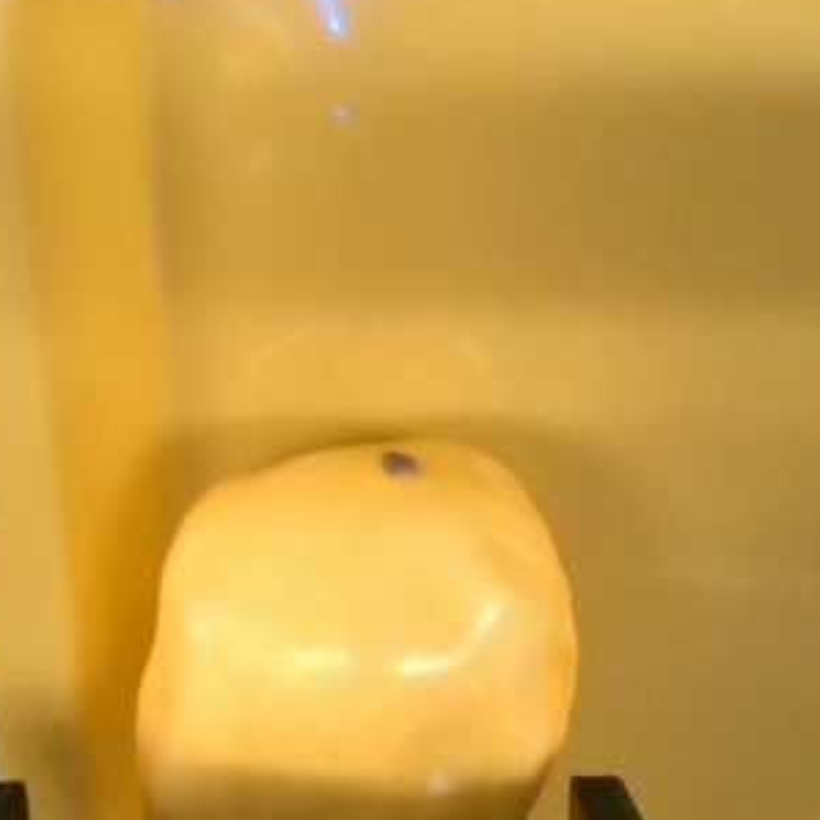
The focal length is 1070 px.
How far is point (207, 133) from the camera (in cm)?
14.3
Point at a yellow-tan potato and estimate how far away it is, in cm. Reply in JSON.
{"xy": [359, 694], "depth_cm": 13.1}
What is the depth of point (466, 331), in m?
0.156
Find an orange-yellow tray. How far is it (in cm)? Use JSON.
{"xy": [802, 202], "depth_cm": 14.9}
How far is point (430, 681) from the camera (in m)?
0.132
